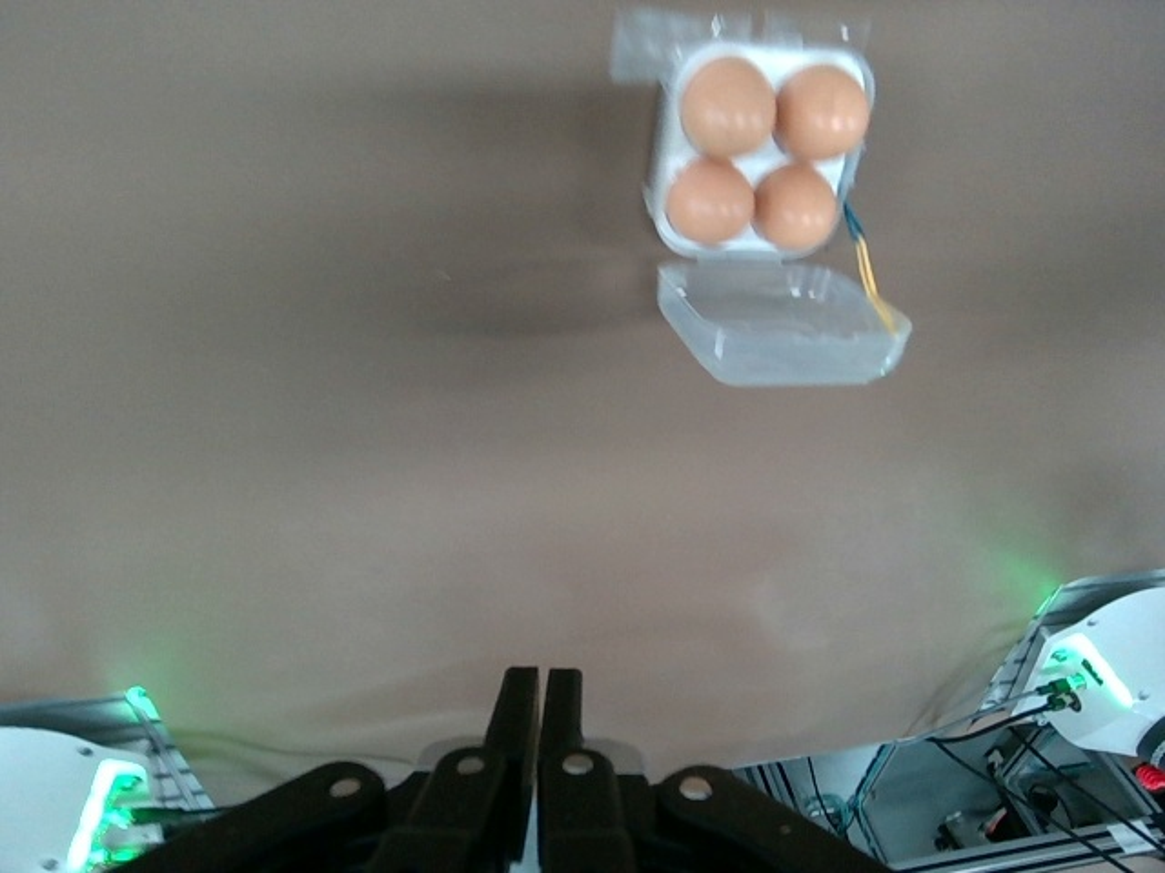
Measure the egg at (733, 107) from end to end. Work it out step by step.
Physical size: about 4.4 cm
Opposite edges: (681, 107), (776, 107)
Size in pixels = 776 - 681 = 95 px
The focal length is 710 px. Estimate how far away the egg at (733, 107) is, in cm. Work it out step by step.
Distance = focal length * physical size / size in pixels = 710 * 4.4 / 95 = 32.9 cm
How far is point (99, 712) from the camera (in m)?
0.54
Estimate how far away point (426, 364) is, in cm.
42.0
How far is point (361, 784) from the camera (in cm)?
11.0
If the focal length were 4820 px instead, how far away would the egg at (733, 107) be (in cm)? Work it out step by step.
Distance = focal length * physical size / size in pixels = 4820 * 4.4 / 95 = 223.2 cm
